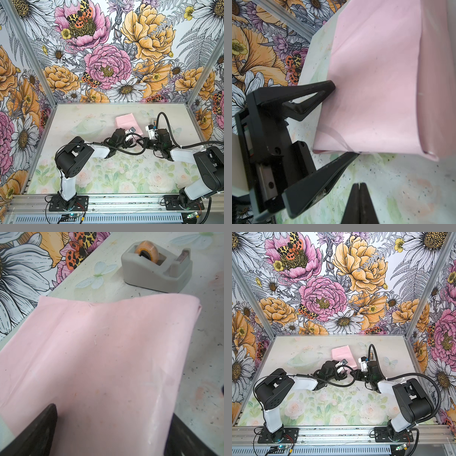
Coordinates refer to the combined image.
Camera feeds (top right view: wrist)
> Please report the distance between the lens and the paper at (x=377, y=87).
8.7 centimetres
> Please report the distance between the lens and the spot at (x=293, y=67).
72.2 centimetres
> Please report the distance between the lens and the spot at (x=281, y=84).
69.8 centimetres
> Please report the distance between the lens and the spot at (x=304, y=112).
18.0 centimetres
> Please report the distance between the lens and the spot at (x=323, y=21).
63.5 centimetres
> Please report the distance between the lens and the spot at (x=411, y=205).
12.0 centimetres
